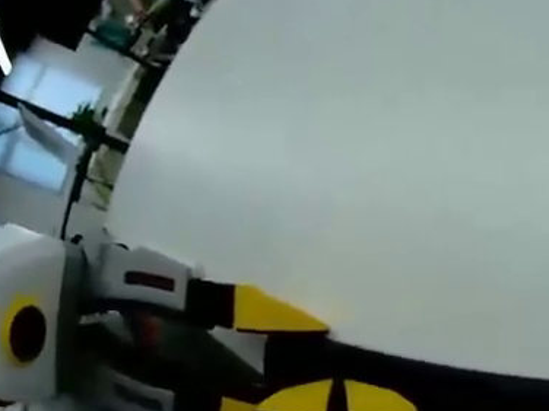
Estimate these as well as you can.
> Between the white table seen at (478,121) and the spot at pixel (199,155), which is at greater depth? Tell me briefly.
The spot at pixel (199,155), it's more distant.
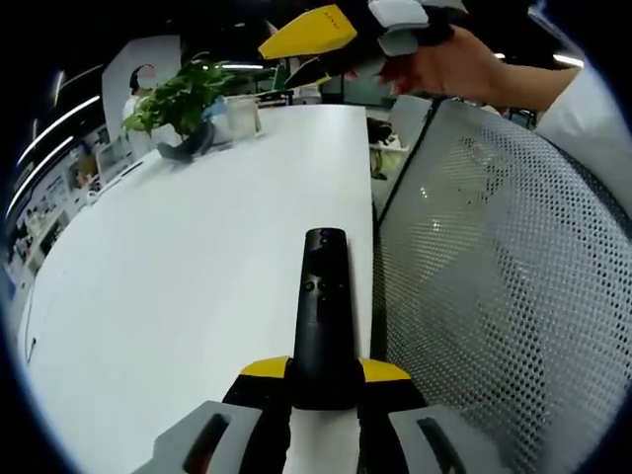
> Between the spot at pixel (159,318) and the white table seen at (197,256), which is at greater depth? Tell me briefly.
The white table seen at (197,256), it's more distant.
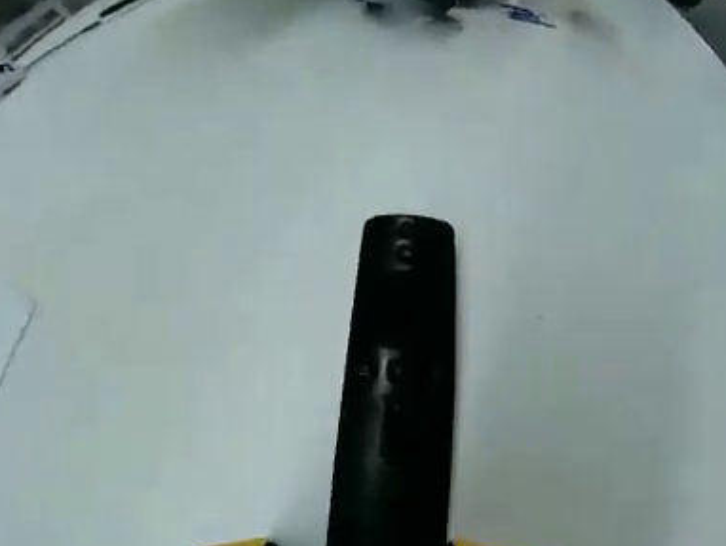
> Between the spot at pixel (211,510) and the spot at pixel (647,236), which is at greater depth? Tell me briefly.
The spot at pixel (647,236), it's more distant.
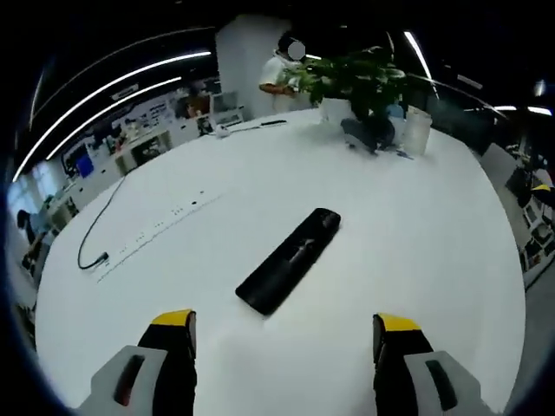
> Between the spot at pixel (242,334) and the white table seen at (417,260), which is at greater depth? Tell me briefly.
The white table seen at (417,260), it's more distant.
